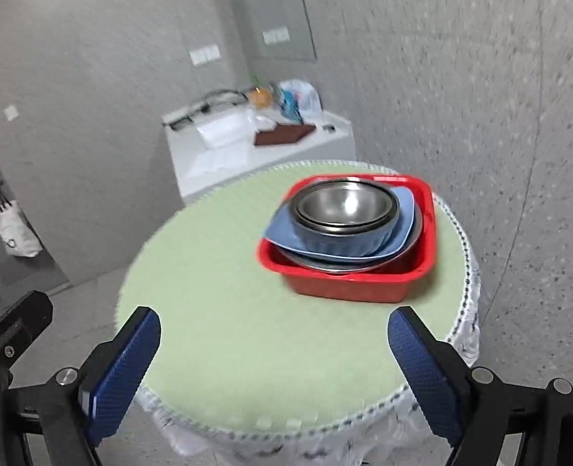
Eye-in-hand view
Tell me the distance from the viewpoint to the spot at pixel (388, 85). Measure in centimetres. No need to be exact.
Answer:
roughly 74cm
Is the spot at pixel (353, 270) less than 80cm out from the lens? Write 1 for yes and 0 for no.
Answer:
1
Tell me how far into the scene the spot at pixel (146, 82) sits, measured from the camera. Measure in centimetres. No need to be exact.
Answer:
roughly 158cm
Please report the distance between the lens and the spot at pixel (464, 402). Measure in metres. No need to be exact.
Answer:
roughly 0.07m
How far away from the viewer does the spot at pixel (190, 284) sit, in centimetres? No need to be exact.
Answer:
roughly 50cm
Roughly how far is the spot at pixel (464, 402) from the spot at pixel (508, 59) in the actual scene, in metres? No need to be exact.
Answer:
roughly 0.57m
